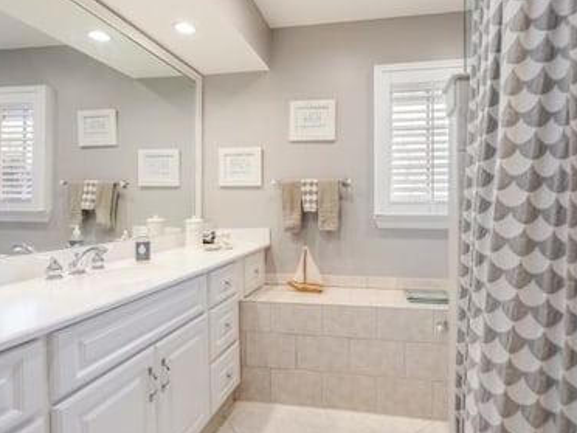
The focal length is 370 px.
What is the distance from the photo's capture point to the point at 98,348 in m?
1.20

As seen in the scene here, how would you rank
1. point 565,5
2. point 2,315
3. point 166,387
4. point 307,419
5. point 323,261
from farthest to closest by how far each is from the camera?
point 323,261, point 307,419, point 166,387, point 2,315, point 565,5

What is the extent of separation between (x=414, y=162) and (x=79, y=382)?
211 cm

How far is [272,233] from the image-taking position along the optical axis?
2722mm

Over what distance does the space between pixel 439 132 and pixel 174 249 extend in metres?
1.92

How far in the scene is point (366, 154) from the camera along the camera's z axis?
251 centimetres

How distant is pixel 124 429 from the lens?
1307 millimetres

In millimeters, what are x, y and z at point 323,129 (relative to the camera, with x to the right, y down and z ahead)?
(265, -629, 2569)

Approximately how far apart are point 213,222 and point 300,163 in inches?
31.4

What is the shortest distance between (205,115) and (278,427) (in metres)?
2.12

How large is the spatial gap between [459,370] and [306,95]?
6.87 ft

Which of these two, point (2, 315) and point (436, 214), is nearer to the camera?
point (2, 315)

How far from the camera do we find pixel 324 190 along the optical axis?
2.52 meters

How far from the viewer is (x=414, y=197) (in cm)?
242

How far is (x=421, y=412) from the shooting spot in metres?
2.08

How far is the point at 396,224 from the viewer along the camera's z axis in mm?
2464

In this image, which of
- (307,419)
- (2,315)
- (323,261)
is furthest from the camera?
(323,261)

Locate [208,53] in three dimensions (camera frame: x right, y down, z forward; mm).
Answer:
(-507, -1076, 2398)

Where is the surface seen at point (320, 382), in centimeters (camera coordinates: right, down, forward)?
(21, 98, 223)

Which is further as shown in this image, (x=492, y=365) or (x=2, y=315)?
(x=2, y=315)

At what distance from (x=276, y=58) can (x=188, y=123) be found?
31.4 inches

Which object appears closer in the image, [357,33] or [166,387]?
[166,387]

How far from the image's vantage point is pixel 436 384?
6.77 feet
